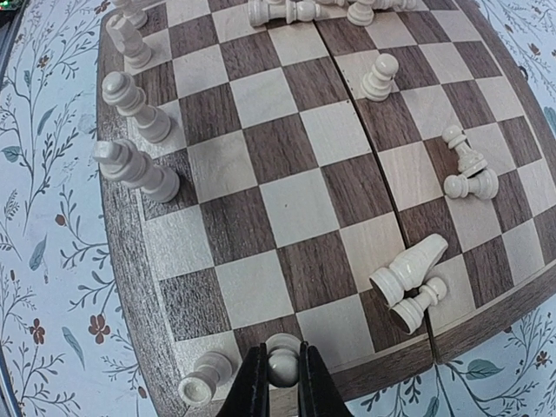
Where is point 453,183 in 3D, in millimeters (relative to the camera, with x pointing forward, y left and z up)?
(126, -84, 11)

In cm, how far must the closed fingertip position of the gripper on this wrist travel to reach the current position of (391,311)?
5.5

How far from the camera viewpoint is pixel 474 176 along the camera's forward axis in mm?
125

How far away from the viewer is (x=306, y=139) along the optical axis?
0.462 feet

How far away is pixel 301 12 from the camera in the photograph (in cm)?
14.5

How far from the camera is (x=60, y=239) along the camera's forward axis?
0.163 meters

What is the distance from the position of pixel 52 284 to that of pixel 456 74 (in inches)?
11.67

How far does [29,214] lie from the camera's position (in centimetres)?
16.8

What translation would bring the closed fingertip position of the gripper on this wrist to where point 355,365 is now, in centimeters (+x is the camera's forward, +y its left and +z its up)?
(2.7, -3.4, -2.1)

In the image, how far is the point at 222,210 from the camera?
5.38 inches

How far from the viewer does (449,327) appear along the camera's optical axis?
0.121 meters

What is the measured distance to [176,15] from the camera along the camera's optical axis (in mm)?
162

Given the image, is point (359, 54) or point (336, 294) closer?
point (336, 294)

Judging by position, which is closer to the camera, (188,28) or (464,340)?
(464,340)

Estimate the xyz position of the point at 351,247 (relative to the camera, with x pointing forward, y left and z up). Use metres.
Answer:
(0.131, -0.033, -0.018)

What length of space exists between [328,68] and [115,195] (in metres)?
0.133

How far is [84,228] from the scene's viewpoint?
6.44 inches

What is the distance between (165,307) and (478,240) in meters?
0.160

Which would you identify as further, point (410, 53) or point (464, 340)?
point (410, 53)

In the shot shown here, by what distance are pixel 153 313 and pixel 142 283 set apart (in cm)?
1.5

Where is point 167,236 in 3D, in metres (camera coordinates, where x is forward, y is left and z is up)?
(0.136, 0.054, -0.015)

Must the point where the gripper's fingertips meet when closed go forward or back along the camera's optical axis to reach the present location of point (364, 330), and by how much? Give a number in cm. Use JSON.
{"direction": "forward", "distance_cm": 3.0}

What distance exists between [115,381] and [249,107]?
184 millimetres

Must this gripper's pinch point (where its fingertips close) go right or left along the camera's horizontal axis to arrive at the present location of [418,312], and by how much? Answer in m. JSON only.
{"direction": "right", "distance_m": 0.058}

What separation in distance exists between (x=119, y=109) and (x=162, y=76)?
0.168 feet
